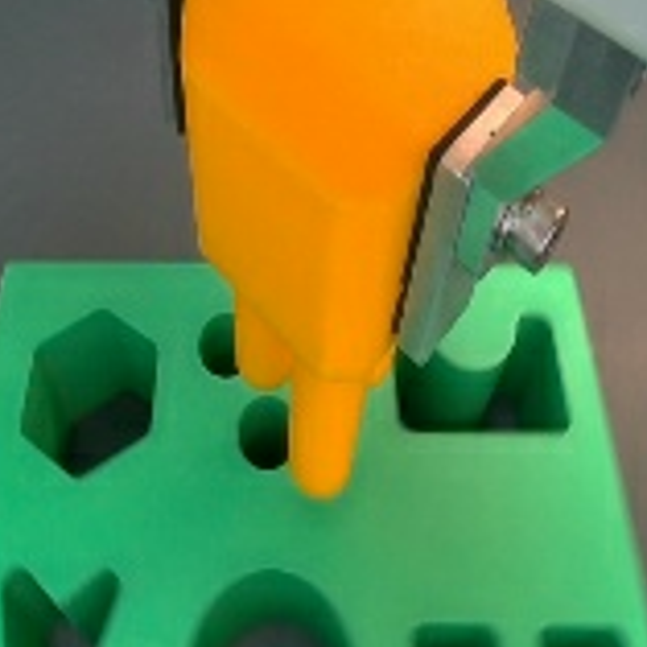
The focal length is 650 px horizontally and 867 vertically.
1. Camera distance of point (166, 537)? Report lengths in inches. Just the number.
8.2
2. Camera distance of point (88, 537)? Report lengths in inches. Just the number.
8.2
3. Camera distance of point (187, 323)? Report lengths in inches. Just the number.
9.6
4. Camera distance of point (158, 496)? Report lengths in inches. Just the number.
8.5
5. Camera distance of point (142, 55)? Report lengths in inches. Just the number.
14.8
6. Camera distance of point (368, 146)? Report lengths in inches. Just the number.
4.5
